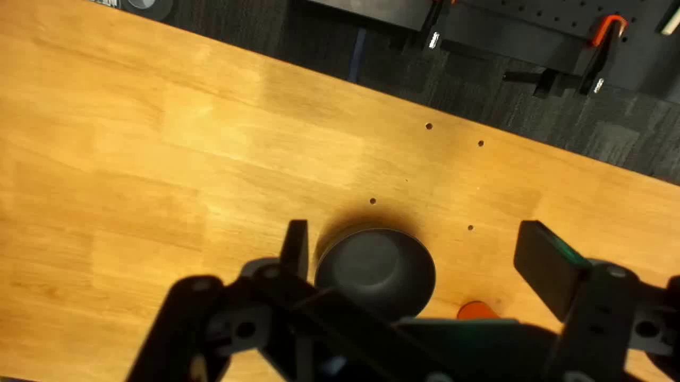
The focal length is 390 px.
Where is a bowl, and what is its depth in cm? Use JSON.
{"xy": [372, 262], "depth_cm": 60.3}
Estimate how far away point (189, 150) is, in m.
0.54
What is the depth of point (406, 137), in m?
0.55
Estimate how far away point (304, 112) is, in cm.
52.6
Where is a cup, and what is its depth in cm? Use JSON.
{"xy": [475, 310], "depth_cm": 63.1}
